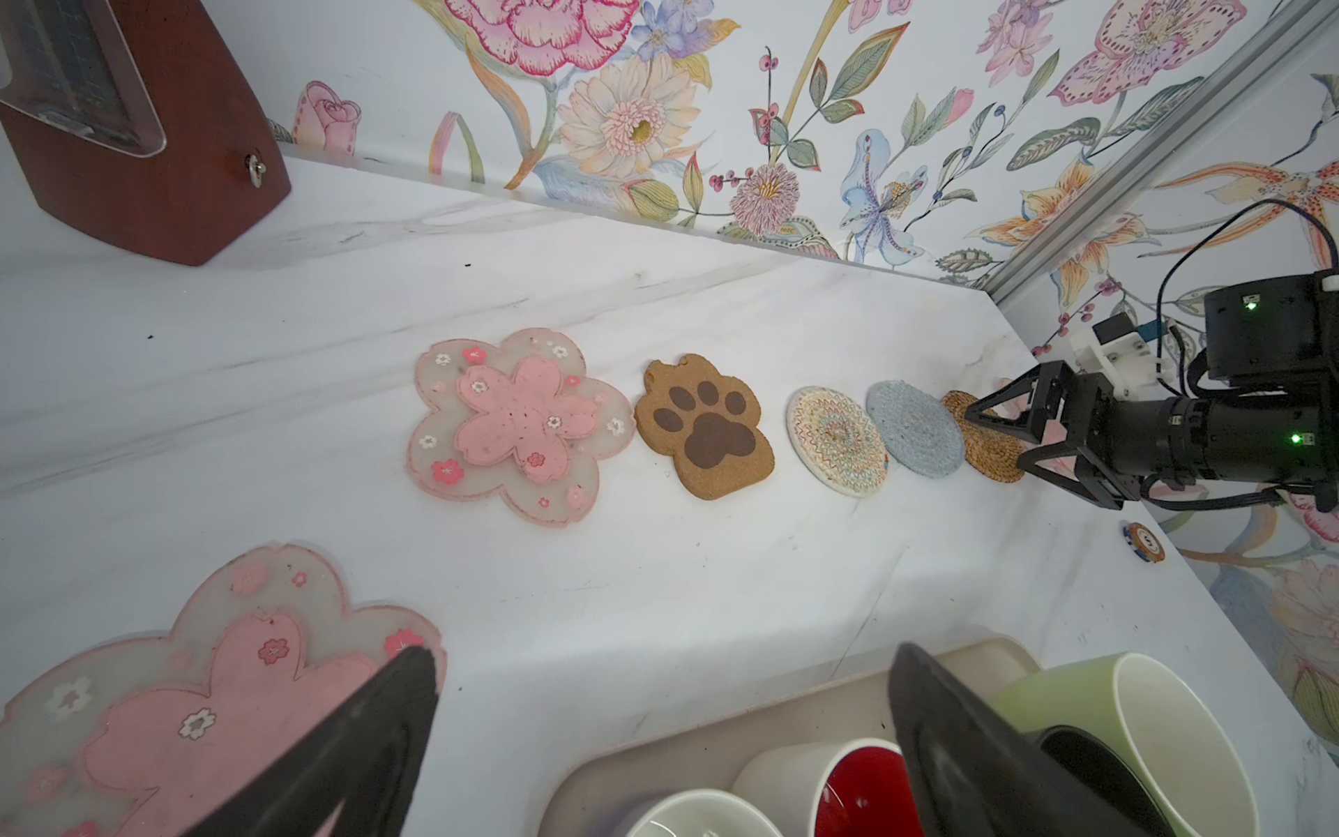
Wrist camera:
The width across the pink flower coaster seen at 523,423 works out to 14.0 centimeters.
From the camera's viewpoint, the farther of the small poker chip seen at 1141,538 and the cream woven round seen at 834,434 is the small poker chip.
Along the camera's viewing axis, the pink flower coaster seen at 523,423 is 32.6 centimeters out.
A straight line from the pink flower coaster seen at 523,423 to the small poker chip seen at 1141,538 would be 66.0 centimeters long.
